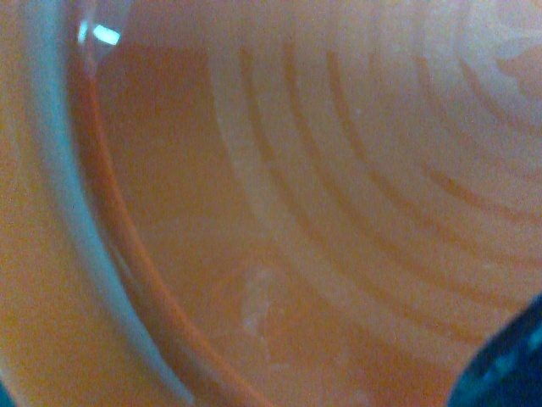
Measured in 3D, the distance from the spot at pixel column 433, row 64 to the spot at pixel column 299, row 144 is 2.6cm.
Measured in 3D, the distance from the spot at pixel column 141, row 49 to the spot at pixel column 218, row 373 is 5.6cm.
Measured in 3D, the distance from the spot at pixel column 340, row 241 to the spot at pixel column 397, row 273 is 1.1cm.
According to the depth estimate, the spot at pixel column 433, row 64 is 8.6cm from the camera.
